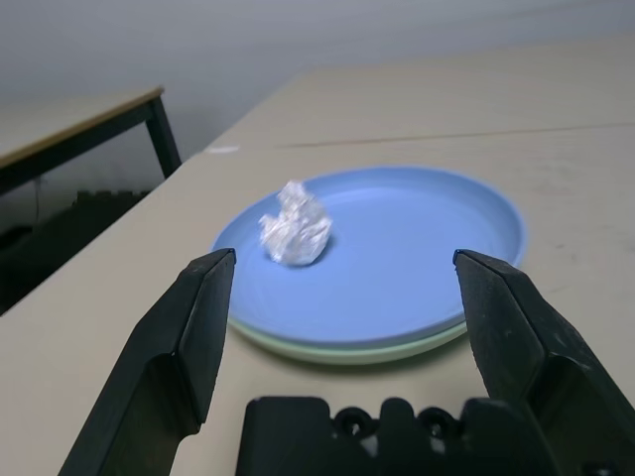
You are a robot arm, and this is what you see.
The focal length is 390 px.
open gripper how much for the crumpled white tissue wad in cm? roughly 5.0 centimeters
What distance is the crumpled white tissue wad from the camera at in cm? roughly 25.9 centimeters
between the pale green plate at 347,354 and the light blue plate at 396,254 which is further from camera the light blue plate
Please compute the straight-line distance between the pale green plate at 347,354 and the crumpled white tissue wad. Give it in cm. roughly 10.6 centimeters
